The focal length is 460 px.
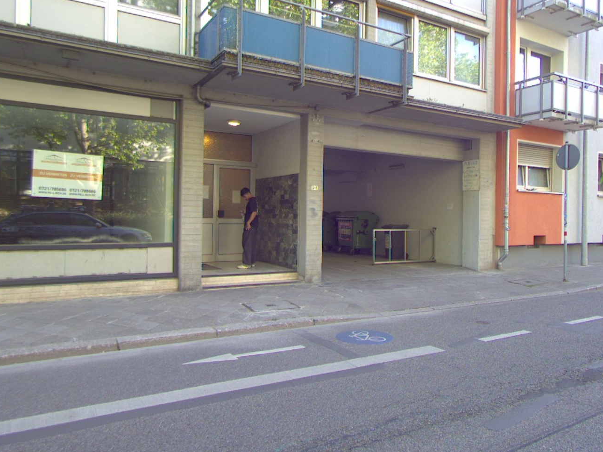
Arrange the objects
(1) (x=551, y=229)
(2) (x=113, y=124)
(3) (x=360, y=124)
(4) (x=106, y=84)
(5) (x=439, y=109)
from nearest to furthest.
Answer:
(4) (x=106, y=84) → (2) (x=113, y=124) → (5) (x=439, y=109) → (3) (x=360, y=124) → (1) (x=551, y=229)

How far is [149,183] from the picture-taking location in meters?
9.74

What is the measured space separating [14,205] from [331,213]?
1300cm

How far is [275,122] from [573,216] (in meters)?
9.77

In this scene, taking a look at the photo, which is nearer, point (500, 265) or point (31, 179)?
point (31, 179)

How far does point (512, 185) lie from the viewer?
12476mm

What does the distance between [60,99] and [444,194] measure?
999cm

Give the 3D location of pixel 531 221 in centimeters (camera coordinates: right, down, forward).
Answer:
(651, -14, 1296)

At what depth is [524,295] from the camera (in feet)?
29.3

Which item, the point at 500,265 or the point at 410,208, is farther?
the point at 410,208

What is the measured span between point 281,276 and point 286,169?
225cm

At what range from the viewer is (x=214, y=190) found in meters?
11.0

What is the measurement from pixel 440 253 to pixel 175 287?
8128mm

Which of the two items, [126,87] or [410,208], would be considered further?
[410,208]

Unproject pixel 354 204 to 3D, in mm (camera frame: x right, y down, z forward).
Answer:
(1972, -778, 16944)

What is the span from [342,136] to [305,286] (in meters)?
3.65

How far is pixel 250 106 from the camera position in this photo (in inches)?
355

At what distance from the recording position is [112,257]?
25.5 ft

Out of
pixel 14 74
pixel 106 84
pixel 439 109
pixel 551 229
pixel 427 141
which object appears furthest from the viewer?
pixel 551 229

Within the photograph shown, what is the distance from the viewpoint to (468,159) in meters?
12.2

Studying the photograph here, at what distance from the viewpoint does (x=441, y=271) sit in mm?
11206

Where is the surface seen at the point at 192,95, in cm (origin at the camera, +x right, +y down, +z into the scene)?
(-195, -225, 818)

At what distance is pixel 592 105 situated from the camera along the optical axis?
12.4 metres
